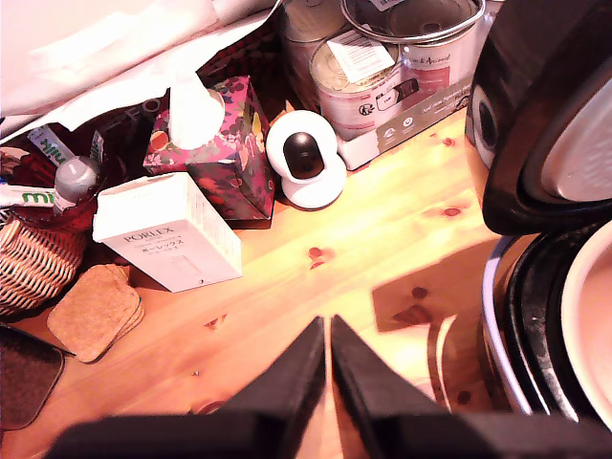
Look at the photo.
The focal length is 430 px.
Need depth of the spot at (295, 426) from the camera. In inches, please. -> 3.2 inches.
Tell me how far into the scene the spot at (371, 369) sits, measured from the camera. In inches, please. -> 3.8 inches.
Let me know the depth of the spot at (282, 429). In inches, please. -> 2.8 inches.
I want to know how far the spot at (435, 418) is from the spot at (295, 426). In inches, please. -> 1.3 inches.
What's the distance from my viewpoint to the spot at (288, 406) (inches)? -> 3.2 inches.
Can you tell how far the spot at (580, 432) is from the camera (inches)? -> 2.1 inches.
